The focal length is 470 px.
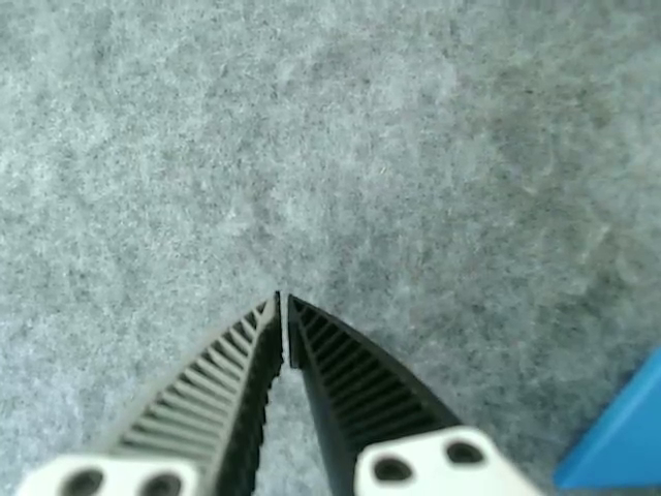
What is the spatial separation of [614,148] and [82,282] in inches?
7.18

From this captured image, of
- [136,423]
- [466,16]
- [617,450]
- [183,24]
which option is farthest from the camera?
[183,24]

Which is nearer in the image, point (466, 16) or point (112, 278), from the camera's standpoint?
point (466, 16)

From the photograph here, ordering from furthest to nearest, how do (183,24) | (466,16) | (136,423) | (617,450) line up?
(183,24) → (466,16) → (617,450) → (136,423)

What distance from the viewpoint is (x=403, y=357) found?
0.15 meters

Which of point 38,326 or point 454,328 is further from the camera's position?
point 38,326

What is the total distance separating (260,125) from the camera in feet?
0.53

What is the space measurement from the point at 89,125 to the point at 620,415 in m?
0.20

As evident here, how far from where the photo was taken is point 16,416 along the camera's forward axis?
0.18 meters

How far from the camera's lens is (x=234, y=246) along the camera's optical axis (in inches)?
6.31

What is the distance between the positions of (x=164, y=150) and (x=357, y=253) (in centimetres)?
7.9

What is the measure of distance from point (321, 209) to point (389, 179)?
24mm

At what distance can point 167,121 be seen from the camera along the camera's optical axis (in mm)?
168

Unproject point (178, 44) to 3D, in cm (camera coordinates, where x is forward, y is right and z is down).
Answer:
(16.8, -5.4, -7.4)

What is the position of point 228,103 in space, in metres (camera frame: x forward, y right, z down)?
(0.163, -0.035, -0.051)

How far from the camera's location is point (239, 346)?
0.349ft

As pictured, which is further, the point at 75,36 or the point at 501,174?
the point at 75,36

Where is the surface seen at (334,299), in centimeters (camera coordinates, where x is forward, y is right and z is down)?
(15.2, 0.2, 1.6)

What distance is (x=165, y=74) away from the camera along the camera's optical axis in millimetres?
169

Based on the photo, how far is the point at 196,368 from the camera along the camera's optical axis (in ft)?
0.32

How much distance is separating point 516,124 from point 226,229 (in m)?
0.10

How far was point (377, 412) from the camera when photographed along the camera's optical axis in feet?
0.29

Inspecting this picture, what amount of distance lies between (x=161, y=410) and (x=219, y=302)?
75mm
